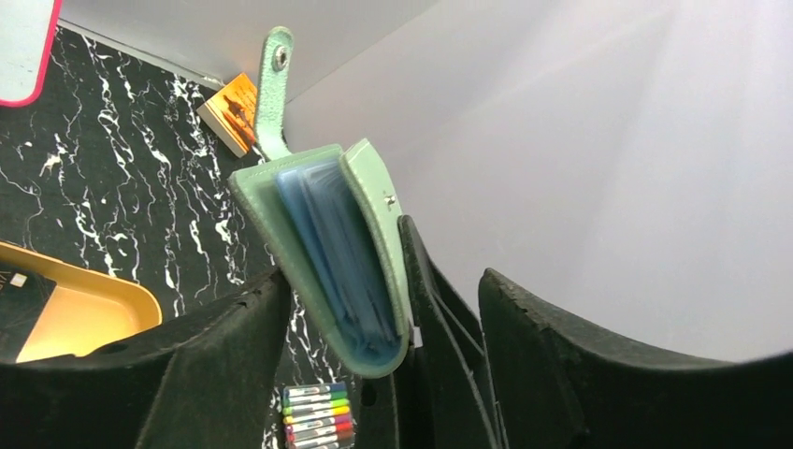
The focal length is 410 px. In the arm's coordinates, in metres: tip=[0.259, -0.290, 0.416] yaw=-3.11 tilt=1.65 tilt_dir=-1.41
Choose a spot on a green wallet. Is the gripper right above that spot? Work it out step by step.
Green wallet: at (365, 172)
Where the gripper would land: left of the picture
Error right in the picture ≈ -0.039 m (as if seen from straight overhead; perspective puts the point's pixel right of the landing spot)
Error up in the picture ≈ 0.004 m
Picture right, in the arm's axes = (cos(yaw), sin(yaw)) = (cos(-3.11), sin(-3.11)) = (-1.000, -0.032)
Picture up, in the arm's axes = (-sin(yaw), cos(yaw)) = (0.032, -1.000)
Move = error right × picture right + error up × picture up = -0.039 × (-1.000, -0.032) + 0.004 × (0.032, -1.000) = (0.039, -0.003) m
Target = tip + move = (0.259, -0.290) + (0.039, -0.003) = (0.298, -0.293) m
Distance to move = √(0.039² + (-0.003)²) = 0.039 m
Lined up (within 0.02 m)? 0.039 ≥ 0.02, so no
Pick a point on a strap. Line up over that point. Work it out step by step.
Strap: at (276, 51)
Where the gripper would land: left of the picture
Error right in the picture ≈ -0.076 m (as if seen from straight overhead; perspective puts the point's pixel right of the landing spot)
Error up in the picture ≈ 0.047 m
Picture right, in the arm's axes = (cos(yaw), sin(yaw)) = (cos(-3.11), sin(-3.11)) = (-1.000, -0.032)
Picture up, in the arm's axes = (-sin(yaw), cos(yaw)) = (0.032, -1.000)
Move = error right × picture right + error up × picture up = -0.076 × (-1.000, -0.032) + 0.047 × (0.032, -1.000) = (0.078, -0.045) m
Target = tip + move = (0.259, -0.290) + (0.078, -0.045) = (0.337, -0.335) m
Distance to move = √(0.078² + (-0.045)²) = 0.090 m
Lined up before the move (within 0.02 m)? 0.090 ≥ 0.02, so no
